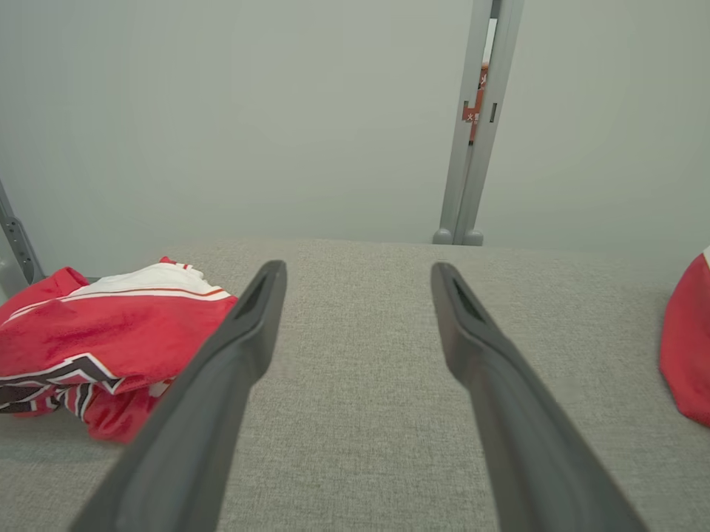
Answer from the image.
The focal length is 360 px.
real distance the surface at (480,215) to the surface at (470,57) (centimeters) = 30.6
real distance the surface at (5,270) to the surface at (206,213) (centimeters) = 36.2
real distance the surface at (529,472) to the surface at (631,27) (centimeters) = 81.6
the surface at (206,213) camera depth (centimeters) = 77.4
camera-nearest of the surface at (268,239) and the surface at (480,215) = surface at (268,239)
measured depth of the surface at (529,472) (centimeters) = 5.7
